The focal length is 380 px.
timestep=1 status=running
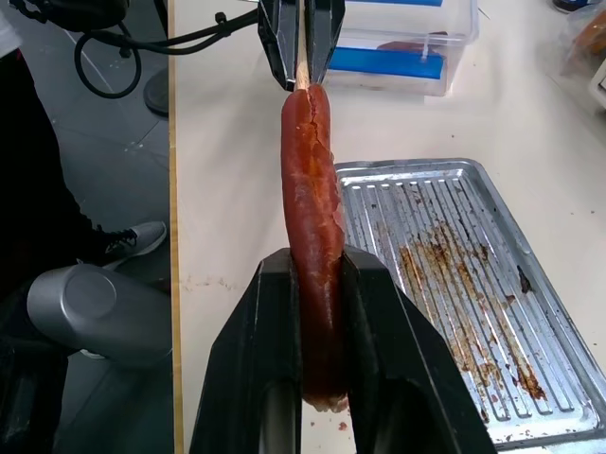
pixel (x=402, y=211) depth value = 286mm
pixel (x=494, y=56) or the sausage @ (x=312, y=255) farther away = Pixel (x=494, y=56)
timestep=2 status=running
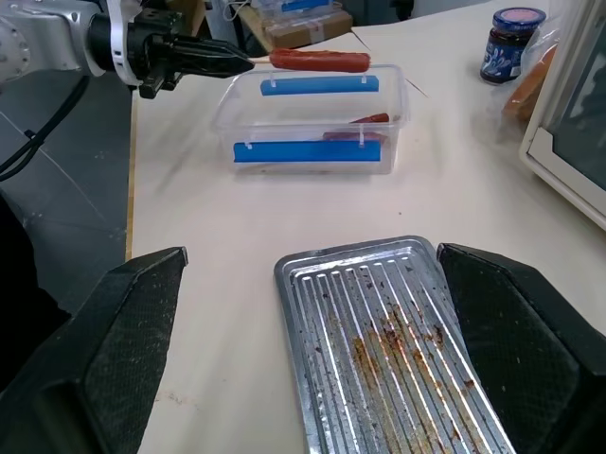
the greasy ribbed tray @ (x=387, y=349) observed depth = 256mm
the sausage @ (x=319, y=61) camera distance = 315mm
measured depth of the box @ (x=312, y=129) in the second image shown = 352mm
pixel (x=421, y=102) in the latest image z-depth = 473mm
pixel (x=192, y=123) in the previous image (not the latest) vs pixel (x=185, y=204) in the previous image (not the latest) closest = Pixel (x=185, y=204) in the previous image (not the latest)
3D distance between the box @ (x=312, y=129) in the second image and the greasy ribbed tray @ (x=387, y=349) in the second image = 207mm
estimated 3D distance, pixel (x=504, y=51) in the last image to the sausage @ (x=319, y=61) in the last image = 285mm
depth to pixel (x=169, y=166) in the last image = 435mm
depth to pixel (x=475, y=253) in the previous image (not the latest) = 265mm
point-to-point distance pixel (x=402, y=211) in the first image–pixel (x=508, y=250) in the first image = 79mm
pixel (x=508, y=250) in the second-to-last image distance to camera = 264mm
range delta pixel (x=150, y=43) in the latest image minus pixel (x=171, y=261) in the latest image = 217mm
